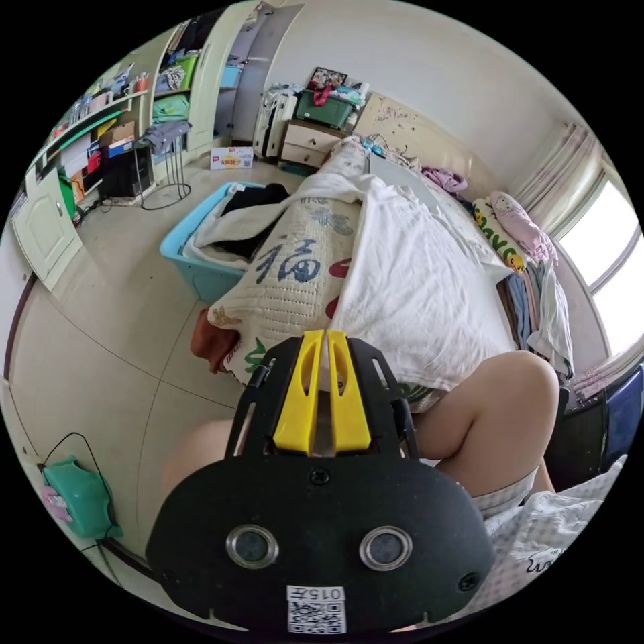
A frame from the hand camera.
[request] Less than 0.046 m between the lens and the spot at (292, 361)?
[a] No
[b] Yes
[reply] a
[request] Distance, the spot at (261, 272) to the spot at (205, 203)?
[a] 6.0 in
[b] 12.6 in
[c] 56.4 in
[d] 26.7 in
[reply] d
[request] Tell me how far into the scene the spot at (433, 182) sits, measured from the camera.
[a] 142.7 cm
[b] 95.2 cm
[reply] a
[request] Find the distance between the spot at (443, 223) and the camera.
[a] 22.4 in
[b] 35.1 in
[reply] a
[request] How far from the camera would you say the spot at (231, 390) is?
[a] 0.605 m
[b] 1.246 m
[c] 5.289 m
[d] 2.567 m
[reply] a
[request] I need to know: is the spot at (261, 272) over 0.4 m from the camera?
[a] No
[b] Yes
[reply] a
